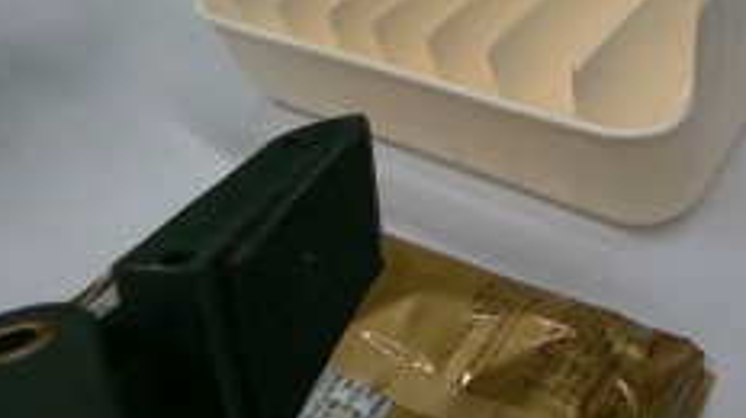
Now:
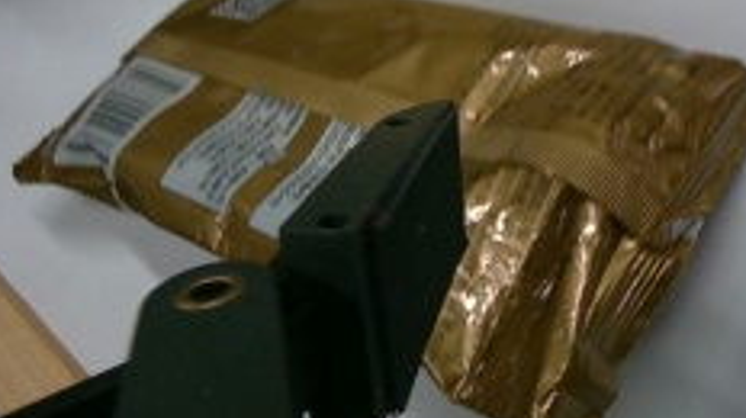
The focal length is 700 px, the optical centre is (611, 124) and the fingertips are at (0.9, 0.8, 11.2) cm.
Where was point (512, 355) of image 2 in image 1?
out of view
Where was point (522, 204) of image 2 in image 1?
out of view
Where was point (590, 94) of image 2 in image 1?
[562, 373]
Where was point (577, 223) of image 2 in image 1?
out of view
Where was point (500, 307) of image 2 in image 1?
out of view
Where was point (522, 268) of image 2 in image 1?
out of view
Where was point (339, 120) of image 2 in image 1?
[329, 367]
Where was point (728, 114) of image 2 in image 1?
[678, 393]
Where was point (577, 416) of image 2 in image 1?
out of view
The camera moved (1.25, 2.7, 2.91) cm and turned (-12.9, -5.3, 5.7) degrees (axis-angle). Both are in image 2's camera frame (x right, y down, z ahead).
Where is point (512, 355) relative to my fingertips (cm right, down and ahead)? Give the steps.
In image 1: out of view, so can't triangulate
Estimated depth ≈ 12.5 cm
Right of the camera = (x - centre x) · depth / focal length = (512 - 611) · 12.5 / 700 = -1.8 cm
Down from the camera = (y - centre y) · depth / focal length = (355 - 124) · 12.5 / 700 = 4.1 cm
Offset = (right, down, depth) - fingertips = (-1.8, 4.1, 12.5) - (0.9, 0.8, 11.2) = (-2.7, 3.3, 1.3) cm
Would the fingertips close on that exact spot? no
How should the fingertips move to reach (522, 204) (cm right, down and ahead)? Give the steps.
In image 1: out of view, so can't triangulate
Estimated depth ≈ 13.3 cm
Right of the camera = (x - centre x) · depth / focal length = (522 - 611) · 13.3 / 700 = -1.7 cm
Down from the camera = (y - centre y) · depth / focal length = (204 - 124) · 13.3 / 700 = 1.5 cm
Offset = (right, down, depth) - fingertips = (-1.7, 1.5, 13.3) - (0.9, 0.8, 11.2) = (-2.6, 0.7, 2.1) cm
Would the fingertips close on that exact spot? no
